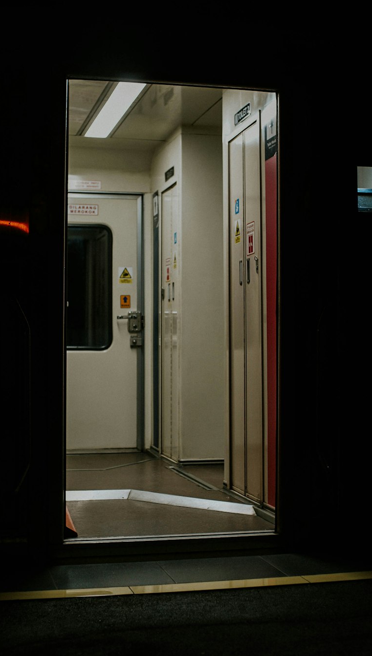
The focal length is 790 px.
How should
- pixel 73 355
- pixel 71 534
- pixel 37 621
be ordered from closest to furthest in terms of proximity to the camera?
pixel 37 621, pixel 71 534, pixel 73 355

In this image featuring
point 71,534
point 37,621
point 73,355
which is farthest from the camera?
point 73,355

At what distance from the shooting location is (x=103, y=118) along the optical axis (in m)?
6.77

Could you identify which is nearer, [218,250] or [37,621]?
[37,621]

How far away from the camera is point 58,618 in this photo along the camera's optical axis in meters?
3.14

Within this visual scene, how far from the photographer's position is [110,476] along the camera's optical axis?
6340mm

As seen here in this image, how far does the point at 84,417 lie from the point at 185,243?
6.80ft

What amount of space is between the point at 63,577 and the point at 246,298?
2.42 m

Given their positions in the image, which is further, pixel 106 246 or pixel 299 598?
pixel 106 246

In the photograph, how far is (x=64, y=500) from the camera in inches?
153

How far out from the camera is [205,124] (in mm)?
6808

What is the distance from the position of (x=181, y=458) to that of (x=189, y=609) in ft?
11.3

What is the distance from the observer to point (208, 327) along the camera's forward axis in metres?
6.86

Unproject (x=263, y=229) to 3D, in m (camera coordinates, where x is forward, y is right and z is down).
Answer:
(5.10, 0.50, -0.64)

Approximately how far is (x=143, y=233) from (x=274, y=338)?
3325 mm

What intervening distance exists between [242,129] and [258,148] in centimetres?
41

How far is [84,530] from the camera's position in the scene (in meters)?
4.51

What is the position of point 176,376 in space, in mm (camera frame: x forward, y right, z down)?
(6949, -82, 427)

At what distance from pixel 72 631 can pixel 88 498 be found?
98.2 inches

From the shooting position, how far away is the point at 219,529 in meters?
4.54

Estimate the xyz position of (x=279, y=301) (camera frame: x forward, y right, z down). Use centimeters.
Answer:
(420, 50, -14)

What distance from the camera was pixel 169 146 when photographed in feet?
23.7

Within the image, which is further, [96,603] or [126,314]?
[126,314]
